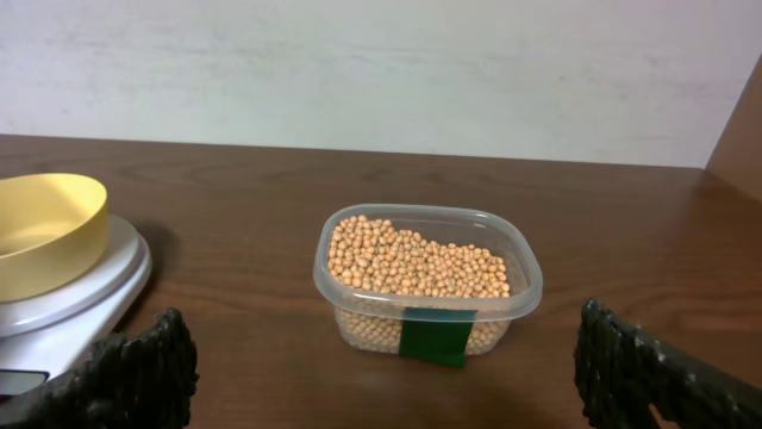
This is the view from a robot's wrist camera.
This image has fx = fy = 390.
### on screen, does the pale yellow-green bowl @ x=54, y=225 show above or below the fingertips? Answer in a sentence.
In the 2D image, the pale yellow-green bowl @ x=54, y=225 is above the fingertips.

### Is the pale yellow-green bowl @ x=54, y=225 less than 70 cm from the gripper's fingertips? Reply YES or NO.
YES

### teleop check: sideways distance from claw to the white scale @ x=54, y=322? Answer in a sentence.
That's 22.5 cm to the left.

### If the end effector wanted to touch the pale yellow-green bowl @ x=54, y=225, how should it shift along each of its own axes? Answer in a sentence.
It's 27.7 cm to the left, 7.5 cm down and 21.8 cm forward in the gripper's frame.

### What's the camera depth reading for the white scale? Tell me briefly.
About 26.6 cm from the camera.

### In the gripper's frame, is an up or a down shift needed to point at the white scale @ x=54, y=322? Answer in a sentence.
For pointing at the white scale @ x=54, y=322, the required vertical shift in the gripper's frame is down.

